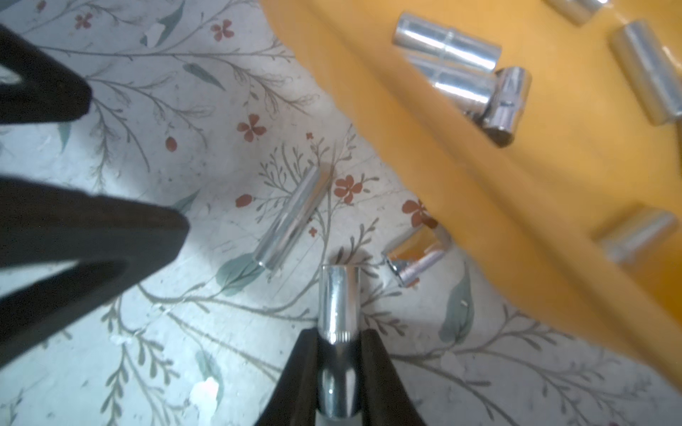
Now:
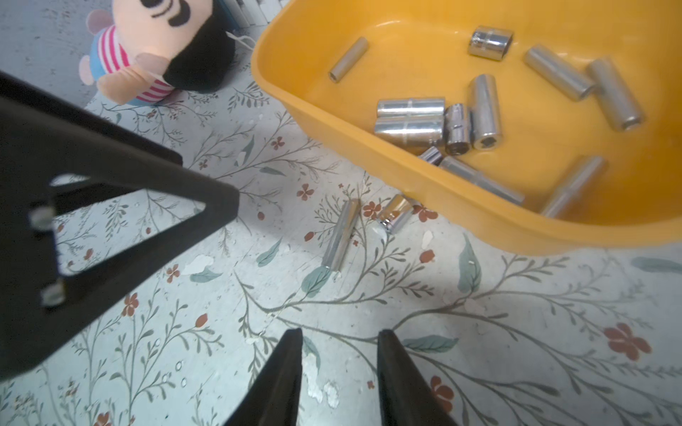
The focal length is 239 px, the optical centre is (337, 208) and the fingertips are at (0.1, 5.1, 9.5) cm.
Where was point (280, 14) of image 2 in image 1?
out of view
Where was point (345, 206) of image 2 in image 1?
[311, 171]
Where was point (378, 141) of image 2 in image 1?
[423, 81]
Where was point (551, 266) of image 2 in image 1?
[558, 334]
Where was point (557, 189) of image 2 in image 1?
[601, 242]
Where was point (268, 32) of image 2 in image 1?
out of view
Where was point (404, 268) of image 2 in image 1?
[373, 288]
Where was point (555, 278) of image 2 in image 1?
[559, 350]
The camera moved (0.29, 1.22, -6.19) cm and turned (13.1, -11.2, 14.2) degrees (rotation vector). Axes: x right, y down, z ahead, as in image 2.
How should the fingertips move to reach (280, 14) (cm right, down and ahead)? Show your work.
In image 1: out of view, so can't triangulate
Depth by eye ≈ 18.3 cm
Right of the camera ≈ -4.4 cm
Down from the camera ≈ -13.9 cm
From the fingertips = (right, down, depth) - fingertips = (-4.4, -13.9, 18.3) - (0.1, 5.1, 9.5) = (-4.5, -19.0, 8.8) cm
If I closed now, would that point be between the fingertips? no
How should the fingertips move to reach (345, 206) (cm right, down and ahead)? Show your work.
In image 1: (311, 171)
Lens distortion: small, but non-square pixels can throw off triangulation
Depth by eye ≈ 17.3 cm
Right of the camera = (x - centre x) · depth / focal length = (345 - 337) · 17.3 / 239 = 0.6 cm
Down from the camera = (y - centre y) · depth / focal length = (206 - 208) · 17.3 / 239 = -0.1 cm
From the fingertips = (right, down, depth) - fingertips = (0.6, -0.1, 17.3) - (0.1, 5.1, 9.5) = (0.5, -5.2, 7.8) cm
If I closed now, would that point be between the fingertips? no
